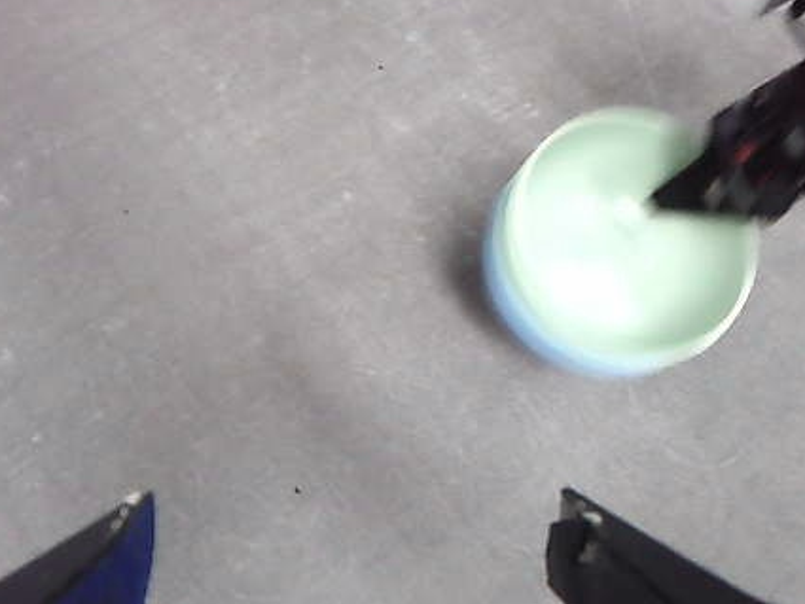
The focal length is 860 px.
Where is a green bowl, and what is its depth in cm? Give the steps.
Position in the image: (612, 284)
Edges: (543, 141), (686, 358)
Size in the image = √((686 − 543)² + (358 − 141)²) = 260 px
True size ≈ 14.6 cm
Distance from the camera = focal length × true size / size in the image = 860 × 14.6 / 260 = 48.3 cm
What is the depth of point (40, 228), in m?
0.609
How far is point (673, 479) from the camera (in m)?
0.525
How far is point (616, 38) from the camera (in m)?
0.691
